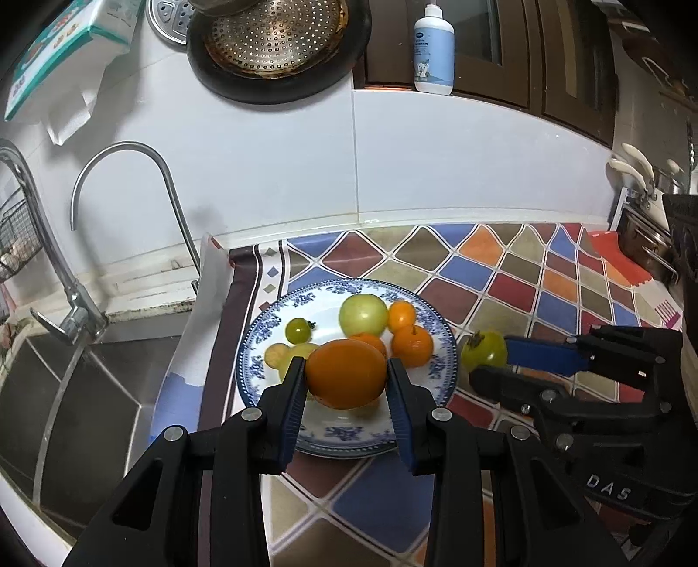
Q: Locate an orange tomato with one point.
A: column 346, row 374
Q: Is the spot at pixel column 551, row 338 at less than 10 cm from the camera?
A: No
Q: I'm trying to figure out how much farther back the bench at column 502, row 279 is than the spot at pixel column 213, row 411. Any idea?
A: How much farther the bench at column 502, row 279 is than the spot at pixel column 213, row 411 from the camera: 12.8 cm.
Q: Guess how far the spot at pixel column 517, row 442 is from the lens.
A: The camera sees the spot at pixel column 517, row 442 at a depth of 6.0 cm.
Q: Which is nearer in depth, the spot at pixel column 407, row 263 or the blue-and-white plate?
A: In the comparison between the spot at pixel column 407, row 263 and the blue-and-white plate, the closer to the camera is the blue-and-white plate.
